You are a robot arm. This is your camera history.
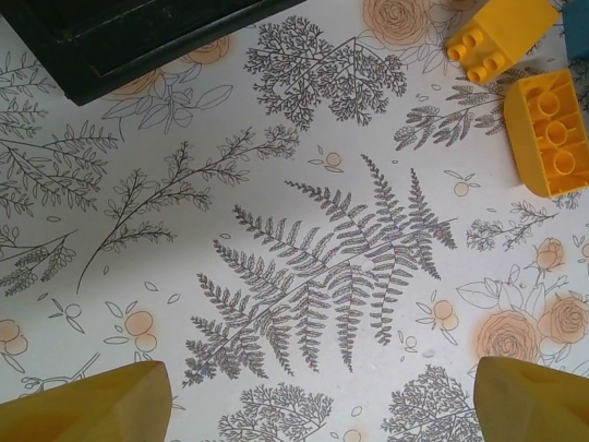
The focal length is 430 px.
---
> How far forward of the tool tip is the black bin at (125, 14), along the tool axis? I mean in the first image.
115 mm.
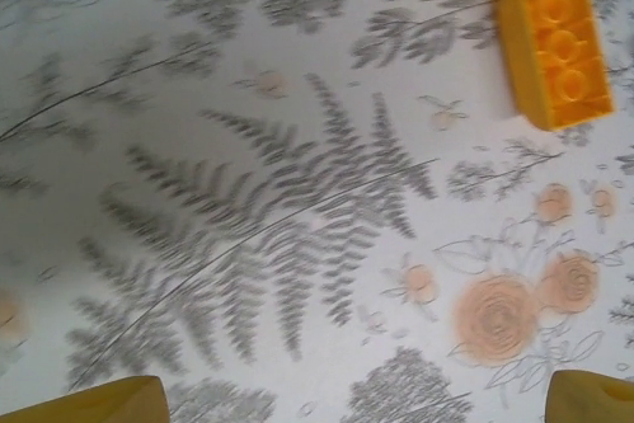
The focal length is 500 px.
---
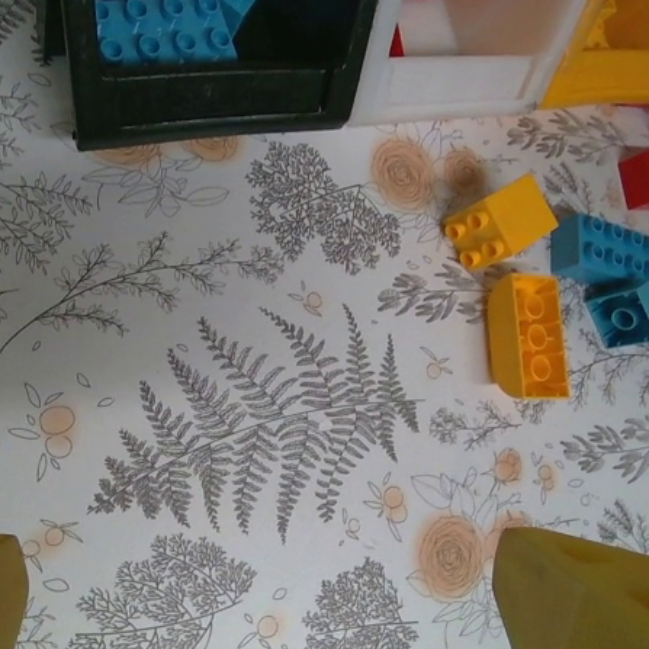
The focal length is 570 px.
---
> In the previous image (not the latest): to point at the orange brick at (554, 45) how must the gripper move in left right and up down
Right by 83 mm / up by 46 mm.
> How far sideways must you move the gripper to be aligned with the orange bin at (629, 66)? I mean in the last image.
Right by 212 mm.
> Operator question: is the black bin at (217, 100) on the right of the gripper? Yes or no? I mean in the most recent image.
No.
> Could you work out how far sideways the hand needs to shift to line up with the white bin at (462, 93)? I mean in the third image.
Right by 101 mm.
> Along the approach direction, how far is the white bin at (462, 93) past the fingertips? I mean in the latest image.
229 mm.
